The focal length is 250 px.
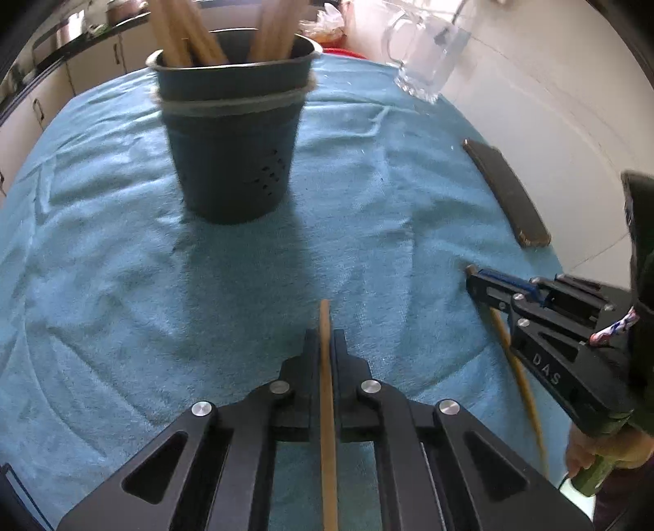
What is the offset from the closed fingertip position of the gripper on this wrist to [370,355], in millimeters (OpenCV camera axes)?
(25, 11, 2)

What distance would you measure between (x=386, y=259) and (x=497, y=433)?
0.520 ft

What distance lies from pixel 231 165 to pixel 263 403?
102 mm

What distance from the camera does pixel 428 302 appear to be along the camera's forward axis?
0.511 ft

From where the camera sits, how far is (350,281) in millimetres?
149

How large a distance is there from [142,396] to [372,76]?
466mm

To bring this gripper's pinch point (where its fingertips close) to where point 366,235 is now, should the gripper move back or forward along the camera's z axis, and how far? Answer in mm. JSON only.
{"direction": "forward", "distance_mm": 36}

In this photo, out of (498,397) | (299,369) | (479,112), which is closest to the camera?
(299,369)

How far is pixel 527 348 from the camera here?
8.2cm

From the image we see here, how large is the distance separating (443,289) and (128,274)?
207 millimetres

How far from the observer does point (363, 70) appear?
0.315 meters

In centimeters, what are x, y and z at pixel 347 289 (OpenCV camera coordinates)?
(1.3, 1.0, 14.7)

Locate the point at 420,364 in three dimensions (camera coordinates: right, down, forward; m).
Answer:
(0.057, 0.056, 0.136)

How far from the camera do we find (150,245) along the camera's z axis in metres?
0.129

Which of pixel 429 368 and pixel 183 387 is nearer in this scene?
pixel 183 387

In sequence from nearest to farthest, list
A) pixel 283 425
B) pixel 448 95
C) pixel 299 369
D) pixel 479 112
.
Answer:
pixel 283 425, pixel 299 369, pixel 479 112, pixel 448 95

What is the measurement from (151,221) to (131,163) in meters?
0.078

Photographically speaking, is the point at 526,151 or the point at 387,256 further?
the point at 526,151

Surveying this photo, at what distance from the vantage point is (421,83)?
29.4 cm

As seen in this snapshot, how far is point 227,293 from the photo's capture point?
5.14 inches

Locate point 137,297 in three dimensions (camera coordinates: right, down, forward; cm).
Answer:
(-10.8, 1.5, 11.5)

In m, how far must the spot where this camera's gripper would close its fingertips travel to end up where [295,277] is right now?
0.038

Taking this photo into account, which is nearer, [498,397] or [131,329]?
[131,329]

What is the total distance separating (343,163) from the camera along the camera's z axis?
0.192 meters

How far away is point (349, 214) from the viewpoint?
0.561 feet

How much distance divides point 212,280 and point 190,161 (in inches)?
2.59

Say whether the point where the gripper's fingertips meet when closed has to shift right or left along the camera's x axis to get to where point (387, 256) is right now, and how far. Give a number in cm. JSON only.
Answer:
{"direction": "right", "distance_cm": 4.1}
